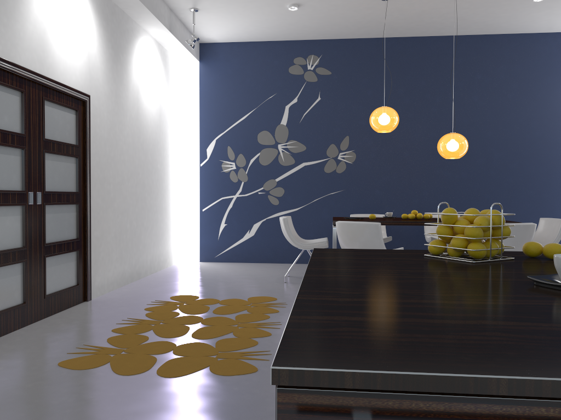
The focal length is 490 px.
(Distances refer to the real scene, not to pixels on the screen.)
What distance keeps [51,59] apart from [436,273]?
4.06 meters

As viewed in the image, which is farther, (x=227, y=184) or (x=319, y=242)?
(x=227, y=184)

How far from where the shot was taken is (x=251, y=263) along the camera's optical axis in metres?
7.69

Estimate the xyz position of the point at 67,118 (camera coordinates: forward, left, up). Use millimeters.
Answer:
(4511, 1981, 852)

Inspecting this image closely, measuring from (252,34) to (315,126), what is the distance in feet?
5.46

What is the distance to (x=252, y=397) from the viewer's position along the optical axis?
8.28ft

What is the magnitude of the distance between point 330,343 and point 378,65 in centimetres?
737

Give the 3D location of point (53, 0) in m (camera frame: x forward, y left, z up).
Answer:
(4.22, 1.97, 1.82)

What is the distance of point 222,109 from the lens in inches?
304

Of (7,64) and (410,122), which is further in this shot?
(410,122)

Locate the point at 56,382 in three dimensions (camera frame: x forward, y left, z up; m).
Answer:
(2.72, 1.25, -0.97)

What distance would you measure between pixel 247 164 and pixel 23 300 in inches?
171

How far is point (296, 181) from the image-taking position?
7.62 metres

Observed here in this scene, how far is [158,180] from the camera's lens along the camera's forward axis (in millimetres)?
6797

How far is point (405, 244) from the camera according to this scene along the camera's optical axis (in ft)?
24.5

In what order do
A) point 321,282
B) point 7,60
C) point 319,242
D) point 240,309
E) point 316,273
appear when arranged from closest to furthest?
point 321,282
point 316,273
point 7,60
point 240,309
point 319,242

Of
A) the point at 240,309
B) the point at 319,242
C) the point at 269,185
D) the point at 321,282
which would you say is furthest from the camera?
the point at 269,185

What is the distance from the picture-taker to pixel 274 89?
7619mm

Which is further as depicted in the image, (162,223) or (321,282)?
(162,223)

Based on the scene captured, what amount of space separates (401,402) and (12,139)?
3.94 meters

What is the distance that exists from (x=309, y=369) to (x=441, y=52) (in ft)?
25.1

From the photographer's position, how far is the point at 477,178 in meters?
7.33

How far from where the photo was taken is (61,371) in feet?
9.49
